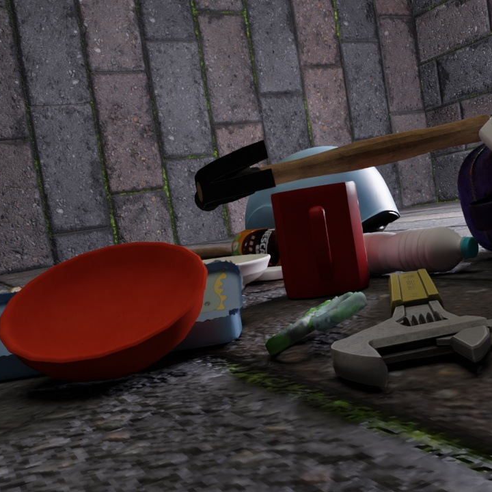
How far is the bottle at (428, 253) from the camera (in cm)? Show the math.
Endpoints: (366, 256), (478, 246)
Actual span ≈ 11.0 cm
Span in the image = √((478 − 366)² + (256 − 246)²) = 112 px
Focal length ≈ 630 px
Depth = focal length × actual span ÷ span in the image = 630 × 11.0 ÷ 112 = 61.9 cm
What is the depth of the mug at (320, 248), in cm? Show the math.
Endpoints: (312, 187), (330, 296)
Actual span ≈ 10.0 cm
Span in the image = √((330 − 312)² + (296 − 187)²) = 110 px
Depth = focal length × actual span ÷ span in the image = 630 × 10.0 ÷ 110 = 57.3 cm
